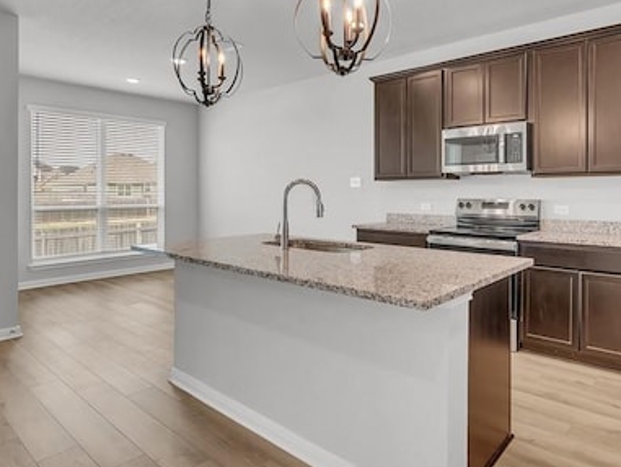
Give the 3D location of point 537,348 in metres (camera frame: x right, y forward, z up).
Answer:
(1.76, 3.51, -0.87)

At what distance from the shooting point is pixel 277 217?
6.37 meters

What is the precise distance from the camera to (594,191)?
3.62 meters

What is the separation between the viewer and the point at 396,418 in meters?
1.89

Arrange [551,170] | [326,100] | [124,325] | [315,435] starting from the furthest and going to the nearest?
[326,100] > [124,325] > [551,170] > [315,435]

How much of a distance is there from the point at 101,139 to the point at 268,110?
96.1 inches

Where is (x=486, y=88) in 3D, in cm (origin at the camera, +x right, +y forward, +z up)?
(158, 391, 130)

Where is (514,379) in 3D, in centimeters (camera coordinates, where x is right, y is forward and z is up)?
(138, 310, -97)

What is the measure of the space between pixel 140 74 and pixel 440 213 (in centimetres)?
405

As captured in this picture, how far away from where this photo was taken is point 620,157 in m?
3.24

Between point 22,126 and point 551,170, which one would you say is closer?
point 551,170

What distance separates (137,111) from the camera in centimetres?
696

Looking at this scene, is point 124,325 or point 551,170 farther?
point 124,325

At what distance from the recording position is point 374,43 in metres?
4.62

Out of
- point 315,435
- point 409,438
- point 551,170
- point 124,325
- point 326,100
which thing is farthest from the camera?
point 326,100

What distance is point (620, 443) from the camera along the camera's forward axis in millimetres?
2309

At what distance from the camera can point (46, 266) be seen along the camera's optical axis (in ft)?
20.7

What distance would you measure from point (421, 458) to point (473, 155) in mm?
2927

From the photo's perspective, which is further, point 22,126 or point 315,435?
point 22,126

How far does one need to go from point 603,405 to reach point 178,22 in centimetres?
432

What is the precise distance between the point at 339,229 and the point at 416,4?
280cm

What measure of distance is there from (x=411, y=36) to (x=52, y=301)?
4.89 m

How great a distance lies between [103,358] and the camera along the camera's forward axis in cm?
361
